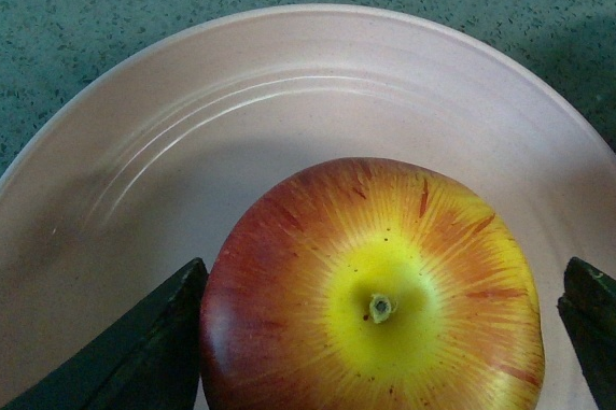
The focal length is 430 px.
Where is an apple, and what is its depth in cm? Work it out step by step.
Location: (369, 299)
Endpoints: (205, 292), (535, 292)
Size in pixels = 535 - 205 = 330 px
True size ≈ 6.2 cm
Distance from the camera = focal length × true size / size in pixels = 430 × 6.2 / 330 = 8.1 cm
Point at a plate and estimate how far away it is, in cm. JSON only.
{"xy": [136, 183], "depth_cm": 13.7}
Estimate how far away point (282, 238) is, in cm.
7.9
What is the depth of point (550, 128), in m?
0.136
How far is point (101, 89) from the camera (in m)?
0.128
